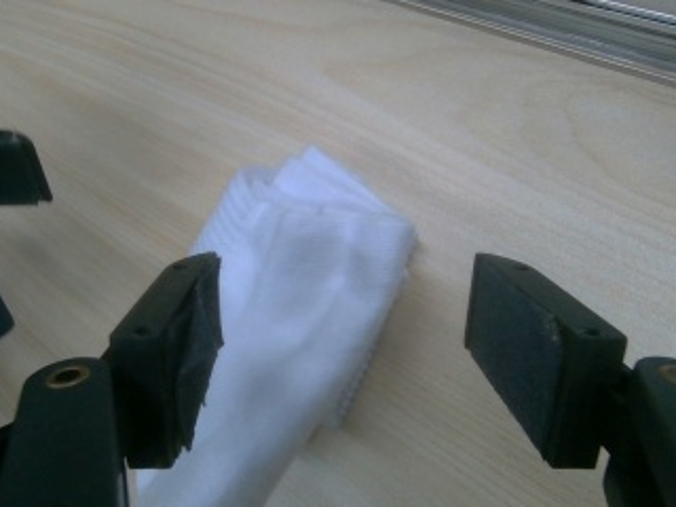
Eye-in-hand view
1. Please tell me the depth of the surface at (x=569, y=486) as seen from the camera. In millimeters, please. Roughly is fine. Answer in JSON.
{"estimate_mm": 131}
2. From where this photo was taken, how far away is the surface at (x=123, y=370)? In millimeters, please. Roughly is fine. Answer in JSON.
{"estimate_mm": 62}
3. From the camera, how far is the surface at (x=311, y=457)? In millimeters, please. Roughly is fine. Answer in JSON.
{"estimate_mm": 151}
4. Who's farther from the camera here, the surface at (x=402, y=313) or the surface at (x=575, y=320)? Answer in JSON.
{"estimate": "surface at (x=402, y=313)"}
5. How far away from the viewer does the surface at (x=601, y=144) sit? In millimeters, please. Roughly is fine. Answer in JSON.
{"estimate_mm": 148}
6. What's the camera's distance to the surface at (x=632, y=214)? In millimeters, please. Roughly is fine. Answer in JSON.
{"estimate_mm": 142}
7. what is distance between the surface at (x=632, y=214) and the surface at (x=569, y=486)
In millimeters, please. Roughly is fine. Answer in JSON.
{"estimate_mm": 80}
